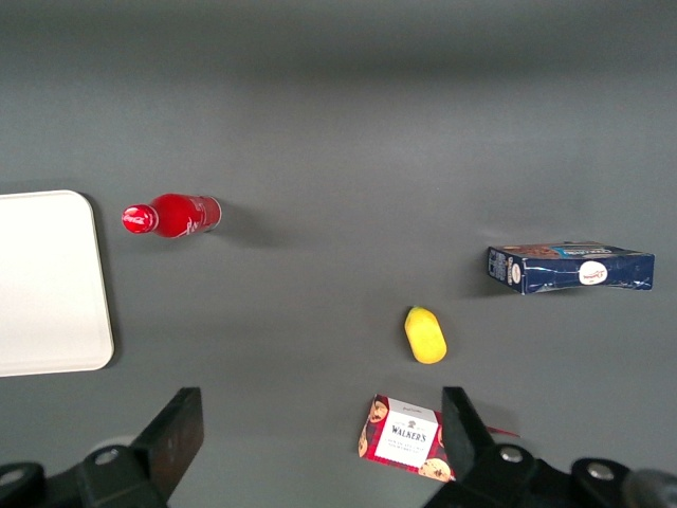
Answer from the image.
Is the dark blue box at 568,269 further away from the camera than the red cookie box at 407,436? No.
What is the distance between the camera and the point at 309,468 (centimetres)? 62.2 centimetres.
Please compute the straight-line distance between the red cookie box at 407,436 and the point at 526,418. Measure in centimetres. 18.9 centimetres.
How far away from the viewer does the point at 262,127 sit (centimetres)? 56.3 centimetres.
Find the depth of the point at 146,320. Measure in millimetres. 596 millimetres.
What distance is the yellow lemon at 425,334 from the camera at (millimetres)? 543 millimetres.
